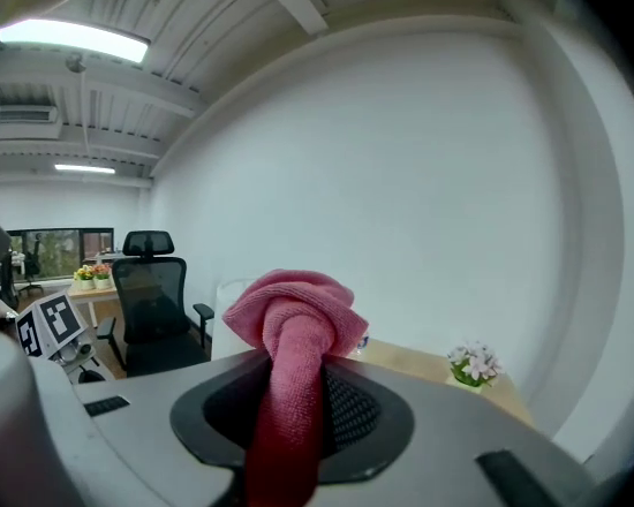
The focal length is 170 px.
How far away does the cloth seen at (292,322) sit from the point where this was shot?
Around 9.9cm.
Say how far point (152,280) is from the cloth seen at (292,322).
roughly 136.1cm
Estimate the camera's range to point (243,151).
128.3cm or so.
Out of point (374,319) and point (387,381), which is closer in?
That's point (387,381).
